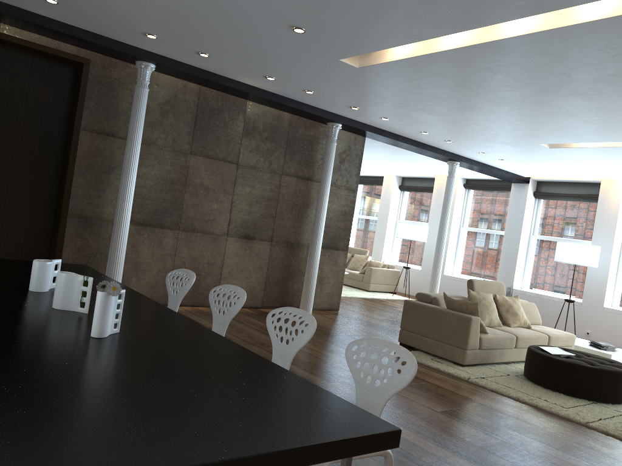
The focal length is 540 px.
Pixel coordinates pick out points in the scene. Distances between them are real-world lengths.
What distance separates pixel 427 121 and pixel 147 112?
373 cm

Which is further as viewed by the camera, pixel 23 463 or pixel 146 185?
pixel 146 185

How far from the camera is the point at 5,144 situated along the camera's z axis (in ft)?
19.4

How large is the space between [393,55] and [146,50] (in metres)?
2.83

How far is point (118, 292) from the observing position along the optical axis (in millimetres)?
2197

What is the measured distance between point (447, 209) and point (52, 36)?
6914mm

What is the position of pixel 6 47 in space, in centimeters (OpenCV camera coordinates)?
(-329, -200, 582)

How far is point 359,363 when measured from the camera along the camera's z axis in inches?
217

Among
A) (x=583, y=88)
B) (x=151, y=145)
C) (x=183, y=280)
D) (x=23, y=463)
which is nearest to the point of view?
(x=23, y=463)

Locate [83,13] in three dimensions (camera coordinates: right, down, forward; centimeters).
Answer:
(-217, -210, 515)

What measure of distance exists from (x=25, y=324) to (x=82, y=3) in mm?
3766

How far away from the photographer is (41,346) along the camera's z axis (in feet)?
6.36

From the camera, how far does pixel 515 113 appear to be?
20.8 ft

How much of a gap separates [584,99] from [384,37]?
231 centimetres

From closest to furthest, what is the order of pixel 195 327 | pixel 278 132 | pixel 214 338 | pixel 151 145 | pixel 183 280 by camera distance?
pixel 214 338 < pixel 195 327 < pixel 183 280 < pixel 151 145 < pixel 278 132

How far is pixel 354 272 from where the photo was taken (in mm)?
13017

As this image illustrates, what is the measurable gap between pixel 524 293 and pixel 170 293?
885cm

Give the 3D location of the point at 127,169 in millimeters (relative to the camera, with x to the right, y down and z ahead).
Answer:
(-2118, -734, 6230)

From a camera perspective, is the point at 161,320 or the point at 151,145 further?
the point at 151,145

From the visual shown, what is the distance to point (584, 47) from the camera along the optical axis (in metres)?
4.16

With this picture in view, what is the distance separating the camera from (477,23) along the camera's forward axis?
4.03 metres

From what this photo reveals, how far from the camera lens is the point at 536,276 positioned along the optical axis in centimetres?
1126

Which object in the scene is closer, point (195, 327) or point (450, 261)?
point (195, 327)
